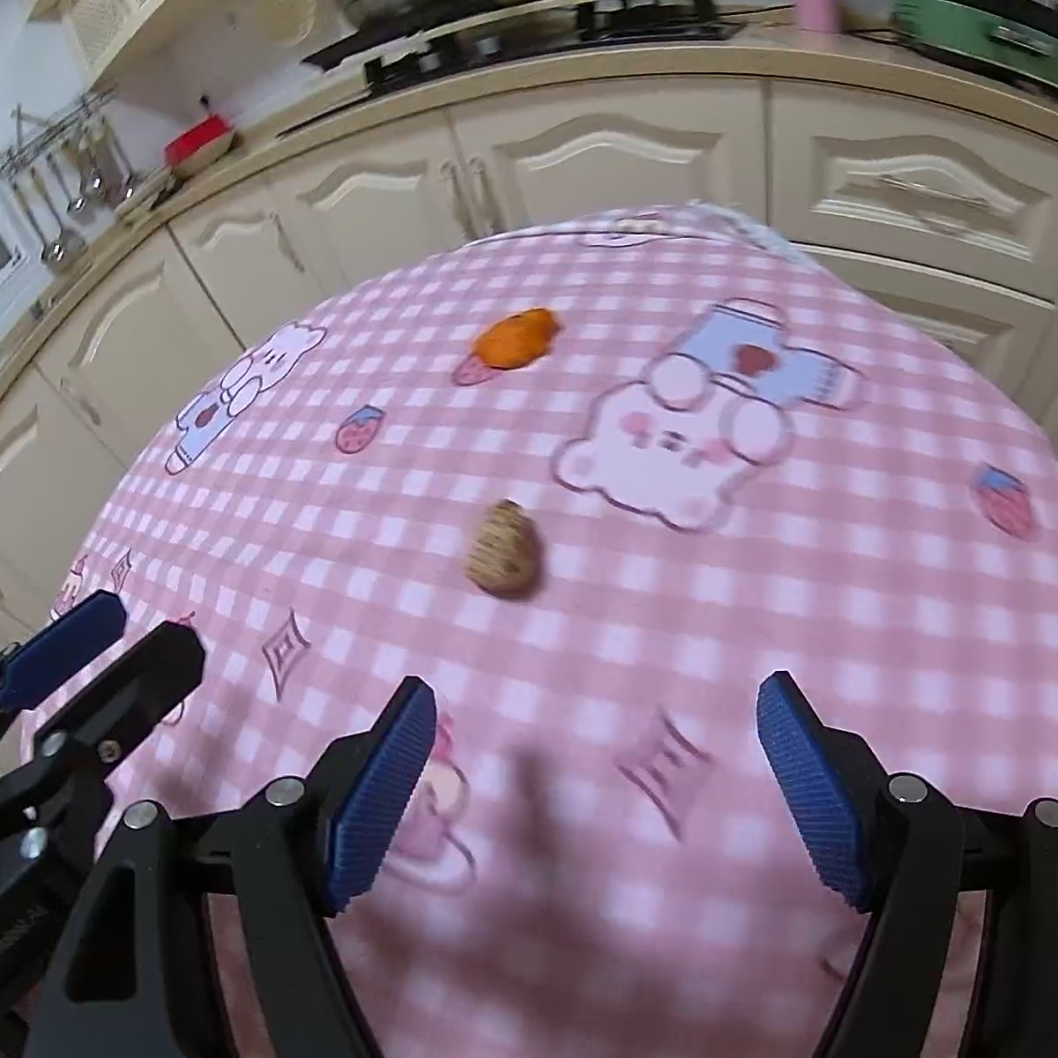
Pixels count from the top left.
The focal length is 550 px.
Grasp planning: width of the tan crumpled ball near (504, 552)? 2.5 centimeters
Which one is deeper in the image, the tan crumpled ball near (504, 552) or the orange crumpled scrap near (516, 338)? the orange crumpled scrap
